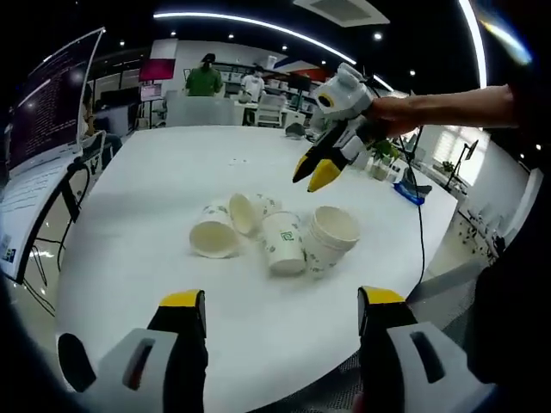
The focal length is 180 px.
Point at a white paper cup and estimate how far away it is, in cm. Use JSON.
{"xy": [250, 210], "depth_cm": 30.3}
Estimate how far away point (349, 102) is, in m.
0.210
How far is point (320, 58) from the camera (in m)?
4.103
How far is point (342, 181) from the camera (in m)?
0.644
